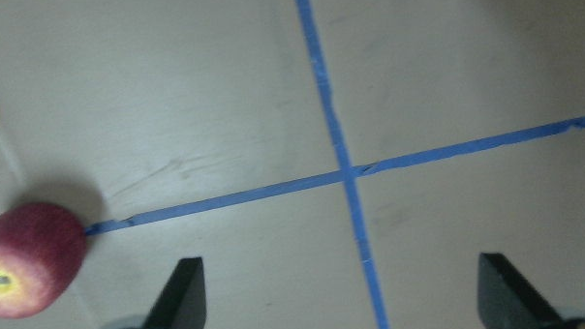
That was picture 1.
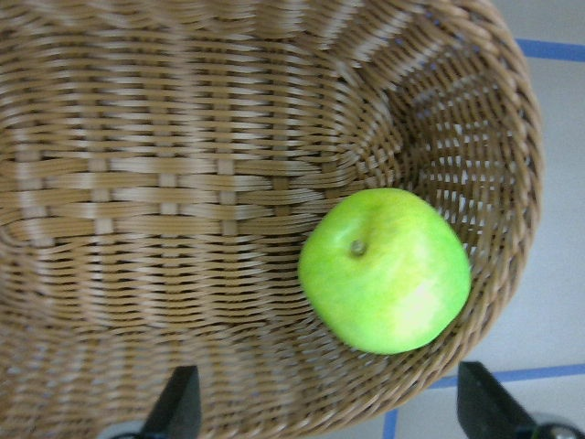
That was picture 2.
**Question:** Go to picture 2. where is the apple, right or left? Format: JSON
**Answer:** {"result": "right"}

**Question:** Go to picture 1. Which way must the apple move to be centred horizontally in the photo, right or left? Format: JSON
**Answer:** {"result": "right"}

